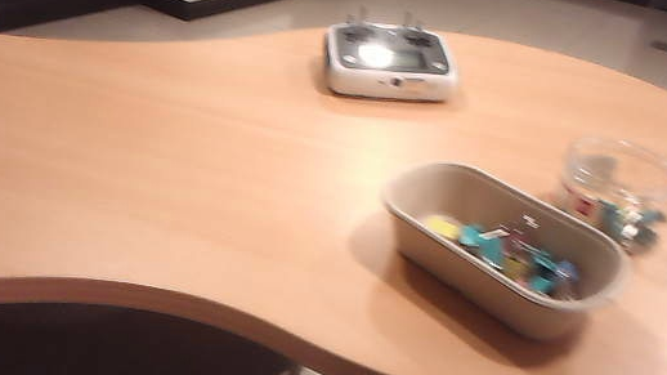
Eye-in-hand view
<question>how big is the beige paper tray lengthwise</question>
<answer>I make the beige paper tray about 18.2 cm.</answer>
